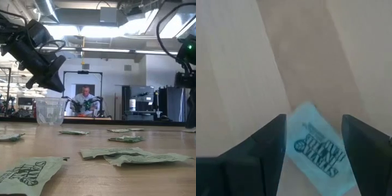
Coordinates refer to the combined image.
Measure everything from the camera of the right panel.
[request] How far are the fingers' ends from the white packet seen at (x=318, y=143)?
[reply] The straight-line distance between the gripper tips and the white packet seen at (x=318, y=143) is 0.6 in.
